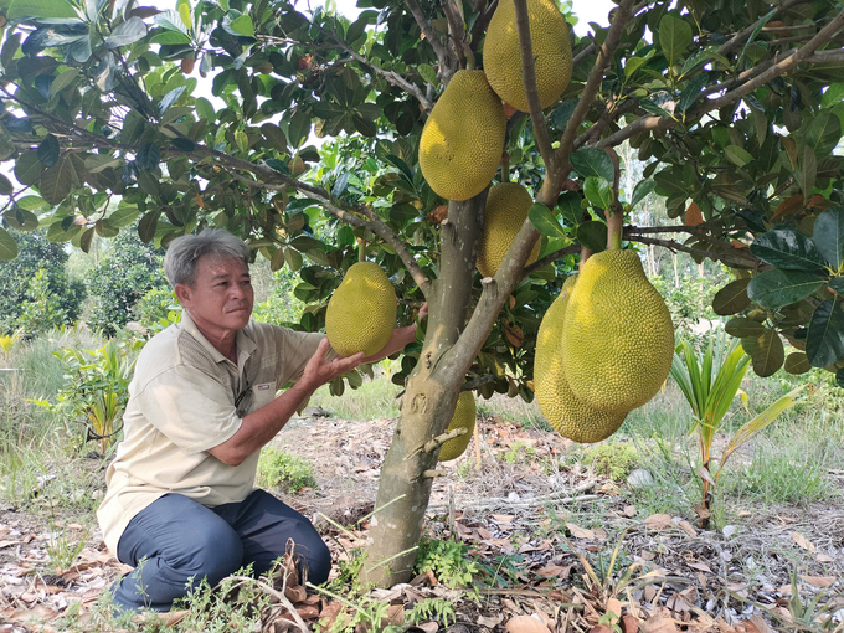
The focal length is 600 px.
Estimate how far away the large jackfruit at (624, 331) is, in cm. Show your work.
Endpoints: (617, 249), (617, 413)
Physical size: about 22.8 cm
Size in the image = 413 - 249 = 164 px
Depth = focal length * physical size / size in the image = 600 * 22.8 / 164 = 83.4 cm
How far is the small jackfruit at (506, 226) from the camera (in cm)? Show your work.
Endpoints: (508, 182), (493, 277)
Physical size: about 20.1 cm
Size in the image = sqrt((508 - 493)^2 + (277 - 182)^2) = 96 px
Depth = focal length * physical size / size in the image = 600 * 20.1 / 96 = 125.6 cm
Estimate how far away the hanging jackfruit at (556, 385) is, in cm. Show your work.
Endpoints: (562, 286), (613, 433)
Physical size: about 24.4 cm
Size in the image = sqrt((613 - 562)^2 + (433 - 286)^2) = 156 px
Depth = focal length * physical size / size in the image = 600 * 24.4 / 156 = 93.8 cm
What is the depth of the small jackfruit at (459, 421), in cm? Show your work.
Endpoints: (470, 390), (446, 461)
Physical size: about 18.0 cm
Size in the image = sqrt((470 - 446)^2 + (461 - 390)^2) = 75 px
Depth = focal length * physical size / size in the image = 600 * 18.0 / 75 = 144.0 cm
